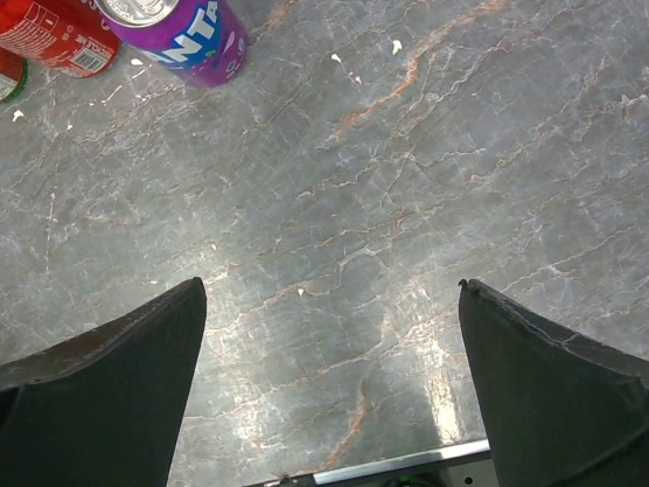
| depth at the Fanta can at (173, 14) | 253 mm |
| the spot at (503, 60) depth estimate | 342 mm |
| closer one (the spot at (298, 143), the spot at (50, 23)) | the spot at (50, 23) |
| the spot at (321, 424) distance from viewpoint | 377 mm |
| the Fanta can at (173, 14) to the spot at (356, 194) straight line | 177 mm |
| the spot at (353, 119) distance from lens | 356 mm |
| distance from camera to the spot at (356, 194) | 360 mm |
